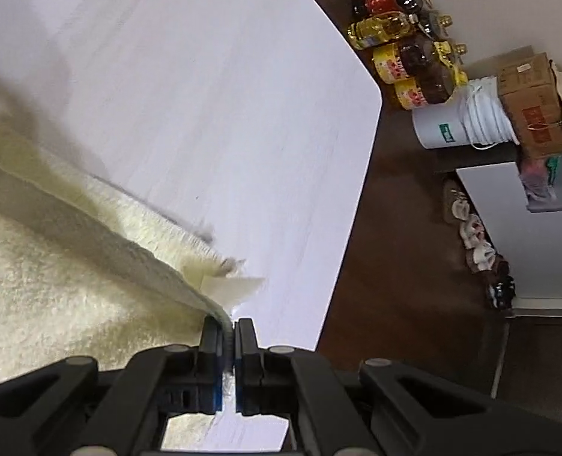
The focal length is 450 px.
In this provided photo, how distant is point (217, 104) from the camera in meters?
0.236

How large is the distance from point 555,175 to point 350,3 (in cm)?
129.8

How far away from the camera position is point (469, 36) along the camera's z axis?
5.412 feet

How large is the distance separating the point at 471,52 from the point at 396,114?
457 mm

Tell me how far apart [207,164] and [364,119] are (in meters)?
0.174

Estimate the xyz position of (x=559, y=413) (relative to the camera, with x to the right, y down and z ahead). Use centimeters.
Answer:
(186.3, 118.8, 233.0)

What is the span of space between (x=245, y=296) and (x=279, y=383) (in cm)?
14.4

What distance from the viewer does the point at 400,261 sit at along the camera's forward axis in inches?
69.05

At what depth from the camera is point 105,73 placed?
0.610 ft

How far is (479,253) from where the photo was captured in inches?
90.92

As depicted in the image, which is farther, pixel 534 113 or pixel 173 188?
pixel 534 113

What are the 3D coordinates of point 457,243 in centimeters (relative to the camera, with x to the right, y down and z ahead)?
(94.6, 8.3, 225.7)

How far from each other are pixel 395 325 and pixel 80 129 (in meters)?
1.675

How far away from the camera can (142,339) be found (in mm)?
176

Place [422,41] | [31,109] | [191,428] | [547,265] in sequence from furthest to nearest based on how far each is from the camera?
[547,265], [422,41], [191,428], [31,109]

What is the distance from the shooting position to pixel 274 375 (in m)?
0.097

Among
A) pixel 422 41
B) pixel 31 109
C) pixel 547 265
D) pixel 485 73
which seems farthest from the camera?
pixel 547 265

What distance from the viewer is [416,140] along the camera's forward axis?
6.276 ft

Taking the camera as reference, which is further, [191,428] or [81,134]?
[191,428]

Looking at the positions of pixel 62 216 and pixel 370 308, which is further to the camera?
pixel 370 308

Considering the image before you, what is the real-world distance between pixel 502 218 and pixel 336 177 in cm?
217.5

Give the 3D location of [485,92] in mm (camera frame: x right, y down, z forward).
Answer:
(850, -544, 1641)

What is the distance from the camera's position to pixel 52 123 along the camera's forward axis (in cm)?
16.6
